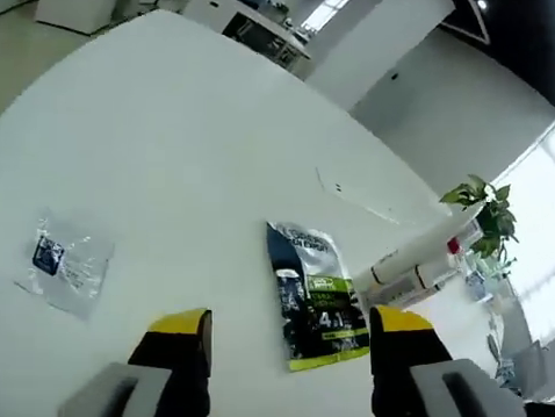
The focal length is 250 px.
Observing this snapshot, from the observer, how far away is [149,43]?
31.9 cm

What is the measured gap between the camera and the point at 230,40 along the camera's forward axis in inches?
24.51

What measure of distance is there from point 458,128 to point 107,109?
2.960 metres

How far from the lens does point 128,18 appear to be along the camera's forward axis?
1710 millimetres

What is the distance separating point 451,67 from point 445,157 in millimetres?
1286

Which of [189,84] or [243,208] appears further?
[189,84]

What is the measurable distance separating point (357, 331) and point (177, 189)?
227mm

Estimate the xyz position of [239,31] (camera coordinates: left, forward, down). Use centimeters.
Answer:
(49.9, 247.1, -219.8)

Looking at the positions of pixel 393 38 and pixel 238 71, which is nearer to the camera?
pixel 238 71

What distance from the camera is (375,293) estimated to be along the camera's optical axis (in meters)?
0.254

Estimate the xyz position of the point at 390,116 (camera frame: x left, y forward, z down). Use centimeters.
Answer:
(-148.0, 281.4, -119.6)

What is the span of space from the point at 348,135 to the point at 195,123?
551mm

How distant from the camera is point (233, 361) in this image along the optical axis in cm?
14.7

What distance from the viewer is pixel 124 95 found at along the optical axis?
0.725 ft

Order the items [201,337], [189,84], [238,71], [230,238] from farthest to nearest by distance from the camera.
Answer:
[238,71] > [189,84] > [230,238] > [201,337]

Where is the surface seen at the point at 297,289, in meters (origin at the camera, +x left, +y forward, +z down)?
(-0.018, 0.218, 0.075)

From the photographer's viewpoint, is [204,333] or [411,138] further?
[411,138]

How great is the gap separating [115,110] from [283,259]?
0.234 m

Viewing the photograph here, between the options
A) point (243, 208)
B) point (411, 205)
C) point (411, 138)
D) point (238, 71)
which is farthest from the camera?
point (411, 138)

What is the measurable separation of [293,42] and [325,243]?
222.2cm

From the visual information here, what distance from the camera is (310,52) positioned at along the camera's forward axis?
233.3cm

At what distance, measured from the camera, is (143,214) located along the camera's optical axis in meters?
0.171

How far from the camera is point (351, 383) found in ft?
0.611
